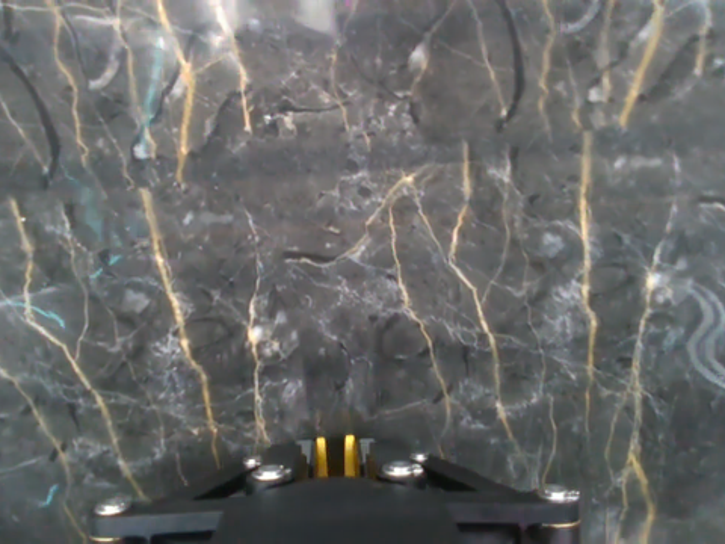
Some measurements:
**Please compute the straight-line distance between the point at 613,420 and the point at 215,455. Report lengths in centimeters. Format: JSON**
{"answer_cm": 15.7}

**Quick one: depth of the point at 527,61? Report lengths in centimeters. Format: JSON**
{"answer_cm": 21.3}

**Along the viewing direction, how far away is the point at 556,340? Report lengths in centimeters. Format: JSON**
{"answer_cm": 25.7}

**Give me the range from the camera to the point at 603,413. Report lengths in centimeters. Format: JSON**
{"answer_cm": 27.2}

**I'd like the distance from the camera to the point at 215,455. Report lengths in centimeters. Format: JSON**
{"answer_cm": 25.9}

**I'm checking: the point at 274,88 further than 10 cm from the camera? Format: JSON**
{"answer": true}

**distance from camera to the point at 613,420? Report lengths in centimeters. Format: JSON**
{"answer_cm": 27.5}

